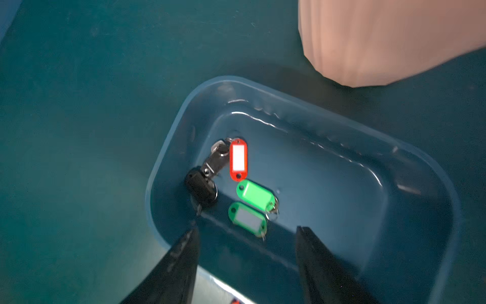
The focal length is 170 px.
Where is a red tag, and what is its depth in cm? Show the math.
Pixel: (238, 148)
Edge pixels: (238, 138), (238, 181)
Size in the image = 181 - 138 = 43 px
Real size ~ 5.1 cm
Distance from the camera = focal length * real size / size in the image = 170 * 5.1 / 43 = 20.2 cm
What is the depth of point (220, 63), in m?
0.241
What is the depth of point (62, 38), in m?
0.282
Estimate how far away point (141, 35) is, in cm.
26.3
